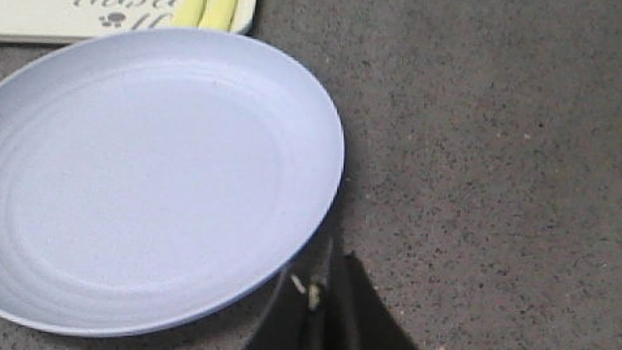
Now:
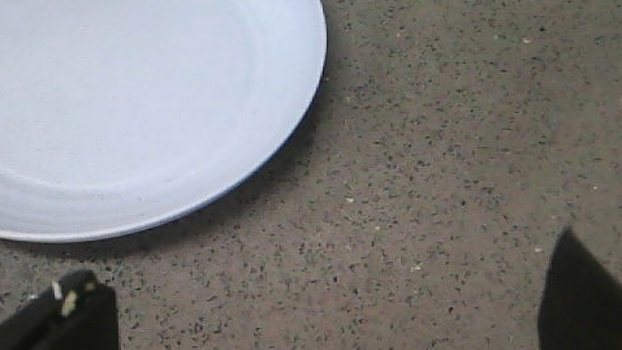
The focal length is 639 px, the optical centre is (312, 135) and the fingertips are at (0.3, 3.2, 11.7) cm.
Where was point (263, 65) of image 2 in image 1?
[289, 171]
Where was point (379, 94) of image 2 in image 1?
[396, 190]
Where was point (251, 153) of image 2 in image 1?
[281, 249]
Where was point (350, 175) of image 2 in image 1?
[374, 264]
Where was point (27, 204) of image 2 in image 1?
[85, 305]
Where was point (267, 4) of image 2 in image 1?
[291, 119]
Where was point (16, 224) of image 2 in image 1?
[76, 322]
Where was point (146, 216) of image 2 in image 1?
[190, 309]
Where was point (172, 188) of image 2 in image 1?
[213, 284]
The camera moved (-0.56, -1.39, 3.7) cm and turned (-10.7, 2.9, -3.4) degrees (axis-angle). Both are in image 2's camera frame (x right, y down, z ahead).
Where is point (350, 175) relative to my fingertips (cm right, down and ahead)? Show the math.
In image 1: (374, 264)
Lens distortion: small
Without the rotation = (374, 264) rotated by (10.7, -2.9, 3.4) degrees = (336, 145)
Shift in y = 145 - 175 = -30 px
Pixels from centre = 145 - 135 = 10 px
Depth = (focal length * move down - pixels from centre * move ahead) / shift = (639 * (-1.39) - 10 * 3.7) / (-30) = (-888.21 - 37) / (-30) = -925.21 / (-30) = 30.8 cm
Right of the camera = (x - centre x) * depth / focal length = (350 - 312) * 30.8 / 639 = 1.8 cm
Down from the camera = (y - centre y) * depth / focal length = (175 - 135) * 30.8 / 639 = 1.9 cm
From the fingertips = (right, down, depth) - fingertips = (1.8, 1.9, 30.8) - (0.3, 3.2, 11.7) = (1.5, -1.3, 19.1) cm
Would the fingertips close on that exact spot? no
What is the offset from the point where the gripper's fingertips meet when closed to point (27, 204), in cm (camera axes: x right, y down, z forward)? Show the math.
In image 1: (85, 305)
Lens distortion: small
Without the rotation = (85, 305) rotated by (10.7, -2.9, 3.4) degrees = (49, 170)
Shift in y = 170 - 204 = -34 px
Pixels from centre = 170 - 135 = 35 px
Depth = (focal length * move down - pixels from centre * move ahead) / shift = (639 * (-1.39) - 35 * 3.7) / (-34) = (-888.21 - 129.5) / (-34) = -1017.71 / (-34) = 29.9 cm
Right of the camera: about -13.2 cm
Down from the camera: about 3.2 cm
From the fingertips = (right, down, depth) - fingertips = (-13.2, 3.2, 29.9) - (0.3, 3.2, 11.7) = (-13.5, 0.0, 18.2) cm
Would the fingertips close on that exact spot? no
